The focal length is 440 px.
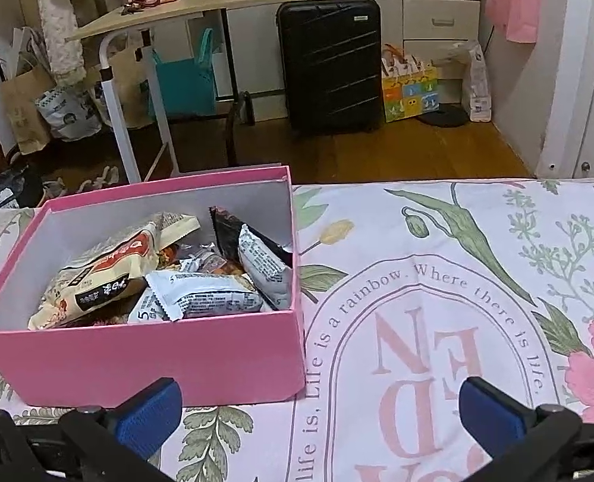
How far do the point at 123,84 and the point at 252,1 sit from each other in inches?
30.52

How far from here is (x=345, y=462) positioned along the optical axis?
308mm

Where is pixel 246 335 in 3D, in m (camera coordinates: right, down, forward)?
(-0.035, 0.065, 0.303)

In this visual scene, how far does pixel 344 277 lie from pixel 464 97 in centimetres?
162.7

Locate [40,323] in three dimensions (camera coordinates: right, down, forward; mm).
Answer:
(-258, 77, 387)

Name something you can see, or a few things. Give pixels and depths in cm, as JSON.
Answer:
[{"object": "floral bedspread", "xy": [517, 267], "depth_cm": 44.6}, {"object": "white wrapper", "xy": [203, 301], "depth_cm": 31.5}, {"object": "rolling side table", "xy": [203, 7], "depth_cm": 83.0}, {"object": "cream-and-orange bag", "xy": [108, 274], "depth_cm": 36.6}]

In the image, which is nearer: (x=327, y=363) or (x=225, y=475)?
(x=225, y=475)

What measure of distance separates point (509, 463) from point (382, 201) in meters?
0.519

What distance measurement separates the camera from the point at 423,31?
1660 millimetres

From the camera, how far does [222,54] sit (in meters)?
1.584

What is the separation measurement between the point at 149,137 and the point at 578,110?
4.984 feet

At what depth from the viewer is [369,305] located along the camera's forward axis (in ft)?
1.423

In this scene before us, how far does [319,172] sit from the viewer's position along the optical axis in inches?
58.93

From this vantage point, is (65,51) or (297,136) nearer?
(65,51)

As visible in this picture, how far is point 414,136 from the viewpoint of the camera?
1655mm

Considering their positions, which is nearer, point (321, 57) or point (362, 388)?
point (362, 388)

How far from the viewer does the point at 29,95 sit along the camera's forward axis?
1.442m

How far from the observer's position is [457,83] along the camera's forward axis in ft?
5.841
